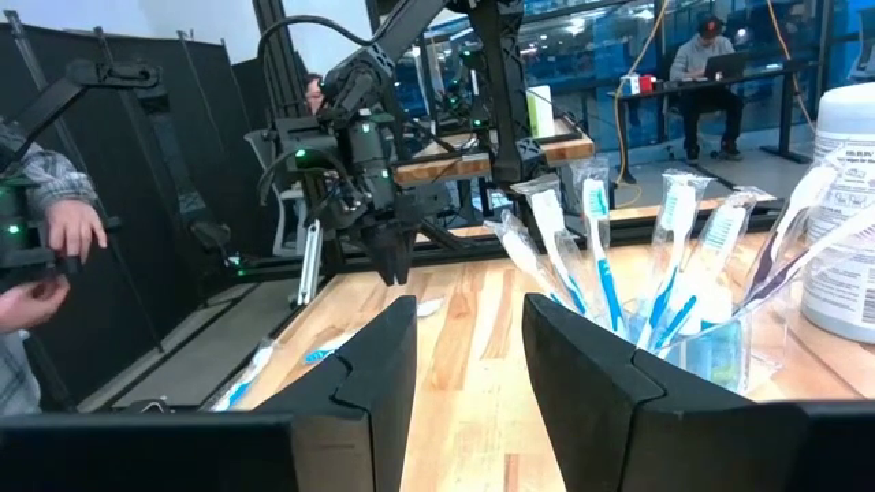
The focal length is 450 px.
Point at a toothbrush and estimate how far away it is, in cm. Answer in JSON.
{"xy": [807, 197], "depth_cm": 31.4}
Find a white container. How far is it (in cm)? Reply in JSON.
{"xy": [840, 291], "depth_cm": 39.2}
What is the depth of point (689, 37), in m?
4.009
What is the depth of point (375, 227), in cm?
53.9
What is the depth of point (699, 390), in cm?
6.4
